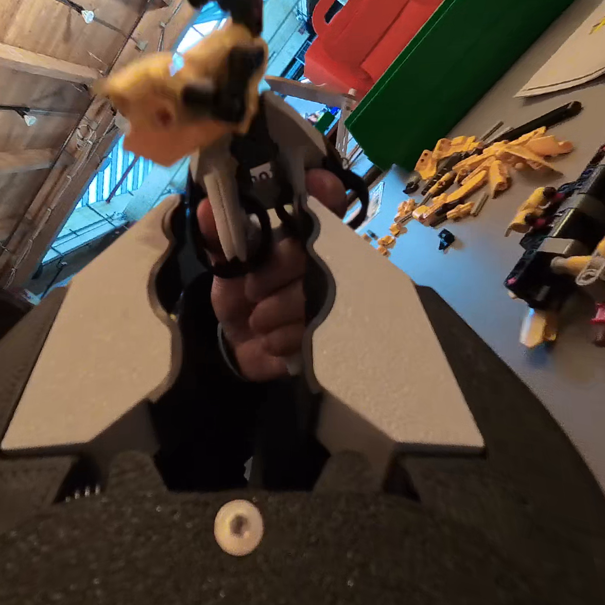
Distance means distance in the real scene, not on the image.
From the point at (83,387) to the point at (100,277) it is 3.0 cm.
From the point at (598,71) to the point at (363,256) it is 32.1 cm.
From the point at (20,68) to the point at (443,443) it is 439.0 cm.
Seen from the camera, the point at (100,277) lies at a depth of 9.0 cm.
